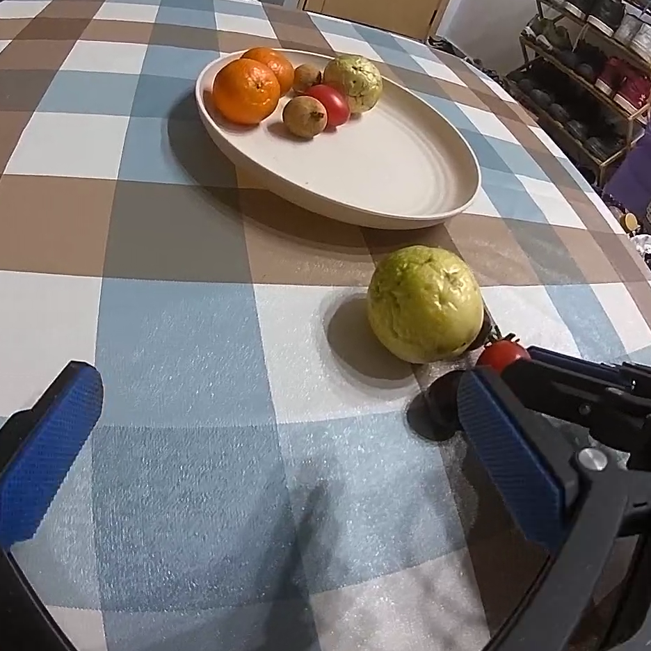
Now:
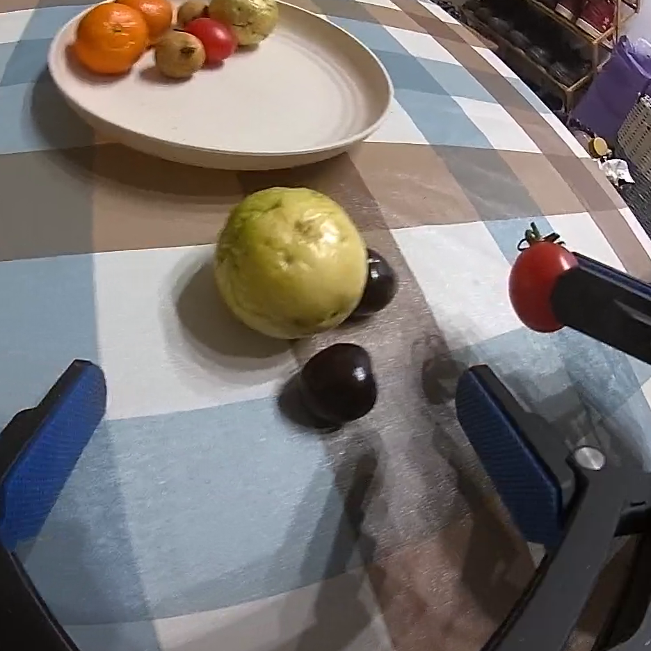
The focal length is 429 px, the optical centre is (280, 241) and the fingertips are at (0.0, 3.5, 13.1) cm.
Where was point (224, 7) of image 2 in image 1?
[341, 78]
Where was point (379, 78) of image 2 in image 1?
[468, 159]
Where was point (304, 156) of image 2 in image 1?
[416, 221]
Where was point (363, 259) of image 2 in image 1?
[481, 305]
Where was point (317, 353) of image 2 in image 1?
[441, 375]
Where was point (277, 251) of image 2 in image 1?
[434, 294]
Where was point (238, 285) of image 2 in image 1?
[397, 319]
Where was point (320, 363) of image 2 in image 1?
[441, 385]
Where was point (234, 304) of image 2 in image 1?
[386, 334]
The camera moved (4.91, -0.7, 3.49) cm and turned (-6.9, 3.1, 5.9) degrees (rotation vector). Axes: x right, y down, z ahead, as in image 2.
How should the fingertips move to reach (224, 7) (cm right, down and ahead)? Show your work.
Same point in image 1: (341, 78)
Lens distortion: too large to triangulate
Estimated depth ≈ 23.8 cm
Right of the camera ≈ -3.5 cm
Down from the camera ≈ -14.6 cm
From the fingertips = (right, down, depth) − fingertips = (-3.5, -14.6, 23.8) − (0.0, 3.5, 13.1) = (-3.5, -18.1, 10.7) cm
Would the fingertips close on that exact spot? no
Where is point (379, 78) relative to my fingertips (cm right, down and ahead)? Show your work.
Same point in image 1: (468, 159)
Lens distortion: too large to triangulate
Estimated depth ≈ 24.3 cm
Right of the camera ≈ 6.0 cm
Down from the camera ≈ -9.9 cm
From the fingertips = (right, down, depth) − fingertips = (6.0, -9.9, 24.3) − (0.0, 3.5, 13.1) = (6.0, -13.4, 11.2) cm
Would the fingertips close on that exact spot? no
